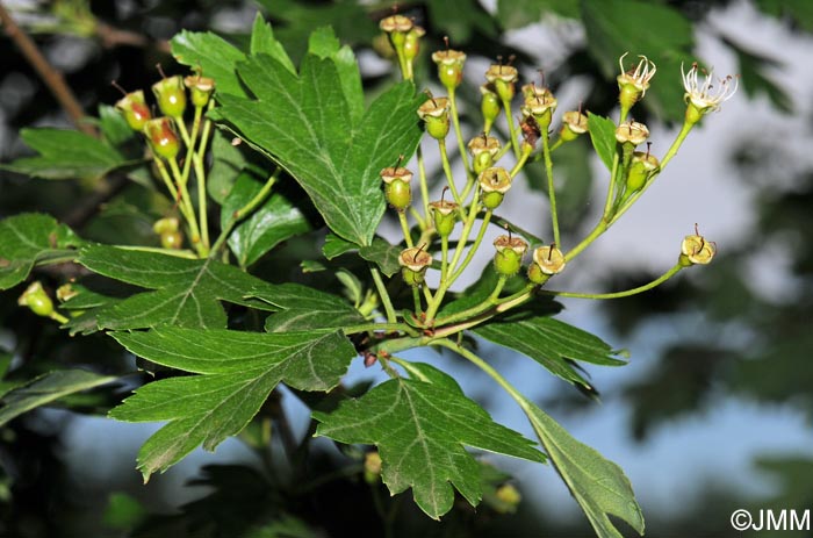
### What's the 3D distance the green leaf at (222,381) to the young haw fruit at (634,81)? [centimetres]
Roughly 7.8cm.

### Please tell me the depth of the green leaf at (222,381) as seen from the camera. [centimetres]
Estimated at 22.1cm.

